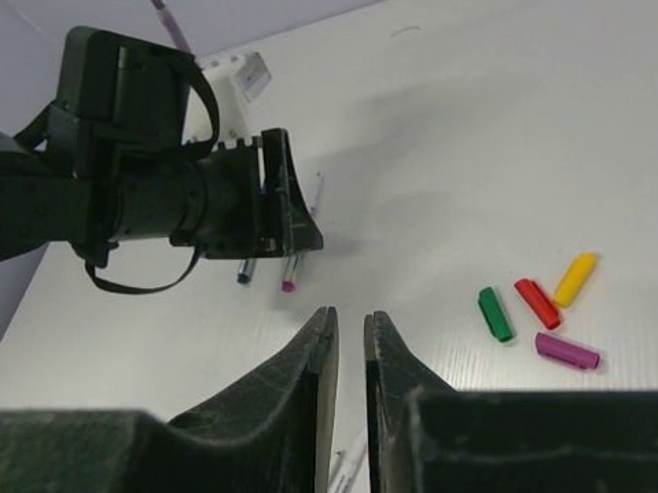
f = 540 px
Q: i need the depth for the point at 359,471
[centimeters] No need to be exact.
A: Around 38 centimeters.
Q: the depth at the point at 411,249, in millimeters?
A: The camera is 454 millimeters from the point at 411,249.
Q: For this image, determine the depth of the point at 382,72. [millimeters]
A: About 596 millimeters.
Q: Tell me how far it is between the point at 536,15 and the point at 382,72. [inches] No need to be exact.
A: Roughly 7 inches.
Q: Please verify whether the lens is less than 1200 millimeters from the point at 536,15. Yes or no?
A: Yes
